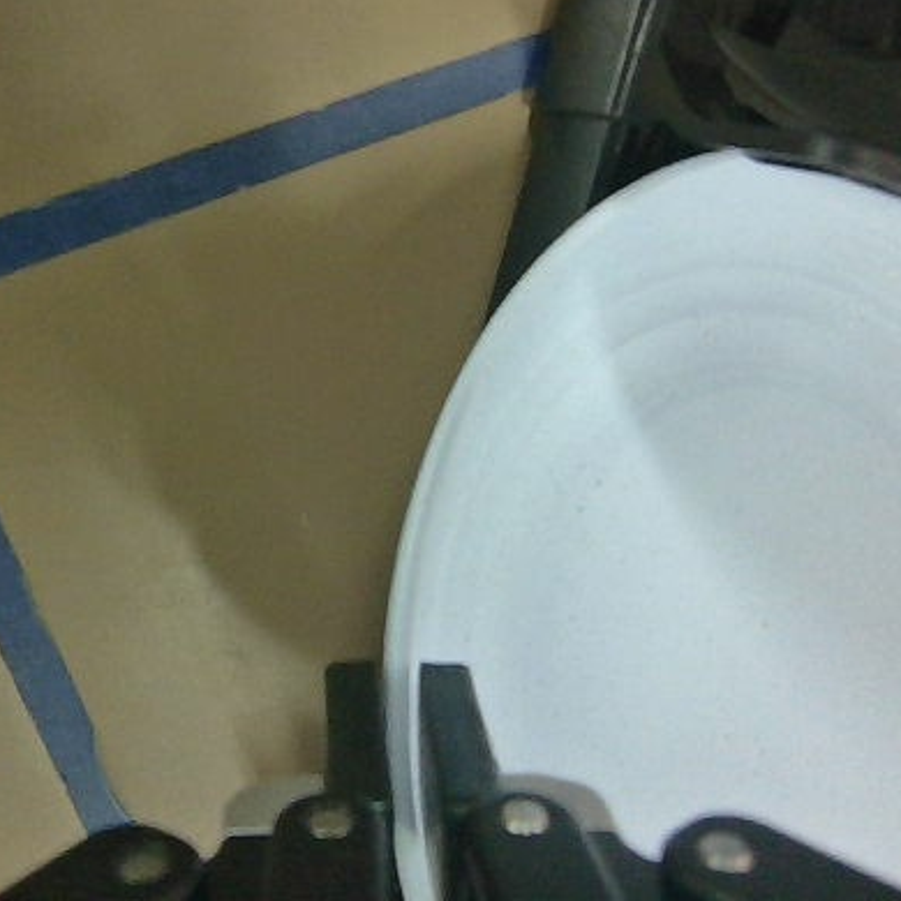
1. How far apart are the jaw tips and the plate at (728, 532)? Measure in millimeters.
77 millimetres
